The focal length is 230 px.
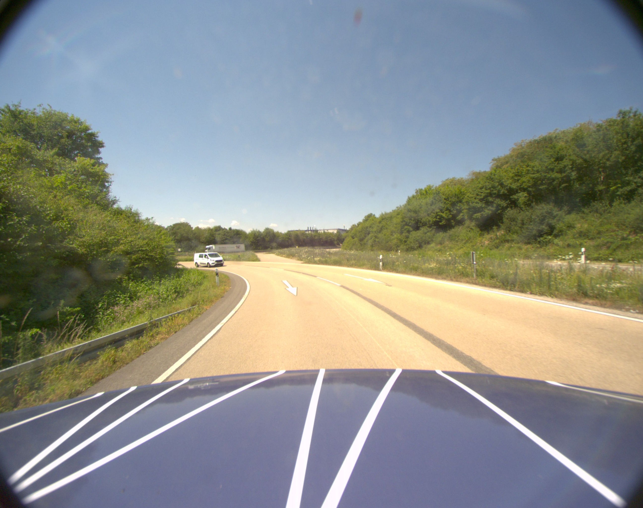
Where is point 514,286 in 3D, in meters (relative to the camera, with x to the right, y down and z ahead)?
(5.85, 0.93, 6.88)

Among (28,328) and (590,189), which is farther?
(590,189)

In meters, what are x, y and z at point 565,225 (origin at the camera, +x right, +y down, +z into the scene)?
(22.92, -2.90, 21.31)

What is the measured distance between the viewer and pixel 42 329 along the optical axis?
4.82m

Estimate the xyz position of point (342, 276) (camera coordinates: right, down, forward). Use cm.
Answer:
(120, 125, 1376)

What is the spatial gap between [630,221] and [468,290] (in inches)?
806

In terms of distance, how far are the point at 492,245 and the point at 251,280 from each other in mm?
29121

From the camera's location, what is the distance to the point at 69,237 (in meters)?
7.40

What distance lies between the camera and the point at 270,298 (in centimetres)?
885

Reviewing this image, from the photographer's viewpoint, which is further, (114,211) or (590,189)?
(590,189)

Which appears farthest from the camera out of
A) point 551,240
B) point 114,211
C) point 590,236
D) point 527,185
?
point 527,185

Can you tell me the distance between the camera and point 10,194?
552 cm

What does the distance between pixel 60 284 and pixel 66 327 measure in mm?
2760

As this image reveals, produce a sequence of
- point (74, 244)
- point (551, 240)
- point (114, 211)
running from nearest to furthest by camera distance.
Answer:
point (74, 244)
point (114, 211)
point (551, 240)

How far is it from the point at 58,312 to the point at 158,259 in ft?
23.8

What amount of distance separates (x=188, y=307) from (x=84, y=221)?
621 cm

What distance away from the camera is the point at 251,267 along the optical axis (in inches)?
1060

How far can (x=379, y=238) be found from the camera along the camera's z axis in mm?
56030

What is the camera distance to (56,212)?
349 inches

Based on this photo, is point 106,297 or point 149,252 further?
point 149,252

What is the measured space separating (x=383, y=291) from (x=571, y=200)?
28477 mm

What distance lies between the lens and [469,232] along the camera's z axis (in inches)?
1315

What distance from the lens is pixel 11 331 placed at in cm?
453
